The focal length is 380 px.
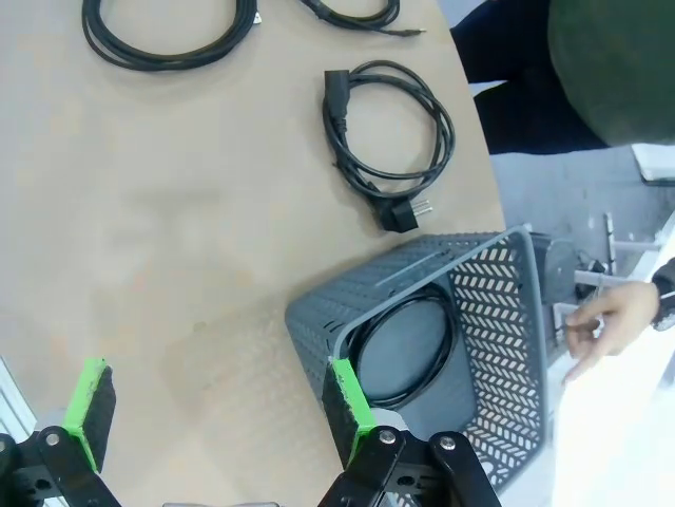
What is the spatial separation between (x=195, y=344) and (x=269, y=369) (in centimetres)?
7.3

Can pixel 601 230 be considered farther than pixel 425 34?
Yes

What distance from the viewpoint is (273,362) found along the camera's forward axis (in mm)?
344

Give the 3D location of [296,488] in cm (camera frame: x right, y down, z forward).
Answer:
(-3.5, 22.9, 34.9)

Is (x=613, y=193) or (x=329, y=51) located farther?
(x=613, y=193)

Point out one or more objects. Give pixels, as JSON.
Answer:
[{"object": "plug", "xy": [403, 213]}]

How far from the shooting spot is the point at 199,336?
0.341 meters

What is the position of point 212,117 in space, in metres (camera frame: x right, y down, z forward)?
(-0.112, -0.139, 0.333)

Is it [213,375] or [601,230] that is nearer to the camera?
[213,375]

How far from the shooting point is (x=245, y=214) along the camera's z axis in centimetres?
34.0

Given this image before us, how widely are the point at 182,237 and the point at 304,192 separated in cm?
11.9

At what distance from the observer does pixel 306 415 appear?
13.66 inches

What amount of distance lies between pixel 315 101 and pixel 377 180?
93mm

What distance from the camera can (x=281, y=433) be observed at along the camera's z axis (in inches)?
13.66

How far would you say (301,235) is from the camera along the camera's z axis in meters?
0.340

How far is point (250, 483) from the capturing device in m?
0.347

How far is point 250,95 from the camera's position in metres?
0.334

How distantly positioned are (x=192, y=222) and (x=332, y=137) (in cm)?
14.9
